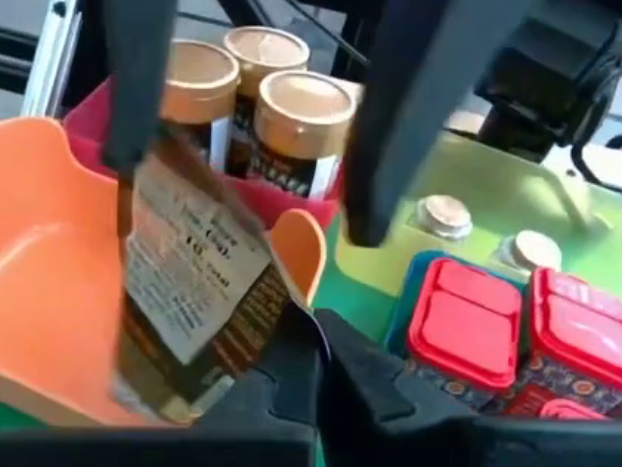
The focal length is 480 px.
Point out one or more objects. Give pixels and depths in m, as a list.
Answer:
- flat spice packet [194, 278]: 0.116 m

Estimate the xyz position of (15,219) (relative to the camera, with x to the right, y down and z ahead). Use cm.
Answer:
(-18.9, -0.9, 28.7)

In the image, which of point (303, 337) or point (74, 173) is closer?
point (303, 337)

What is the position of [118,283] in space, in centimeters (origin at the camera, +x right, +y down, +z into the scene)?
(-12.0, 3.1, 28.8)

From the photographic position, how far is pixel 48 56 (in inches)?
13.34

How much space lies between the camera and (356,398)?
0.225 feet

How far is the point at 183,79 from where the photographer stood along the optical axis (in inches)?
10.65

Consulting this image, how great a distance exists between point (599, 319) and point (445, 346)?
7.8 cm

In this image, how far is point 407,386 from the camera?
69 millimetres

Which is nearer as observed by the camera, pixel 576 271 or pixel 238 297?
pixel 238 297

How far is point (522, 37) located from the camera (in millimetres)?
350

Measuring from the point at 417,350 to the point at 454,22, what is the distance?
0.520ft

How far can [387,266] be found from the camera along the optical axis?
32.0 cm

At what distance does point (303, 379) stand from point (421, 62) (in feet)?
0.177

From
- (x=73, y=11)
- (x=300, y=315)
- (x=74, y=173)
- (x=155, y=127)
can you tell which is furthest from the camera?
(x=73, y=11)

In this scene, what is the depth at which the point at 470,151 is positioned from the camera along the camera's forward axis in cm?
37.9

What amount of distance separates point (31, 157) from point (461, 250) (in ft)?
0.891

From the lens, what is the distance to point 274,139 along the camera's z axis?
0.907 ft
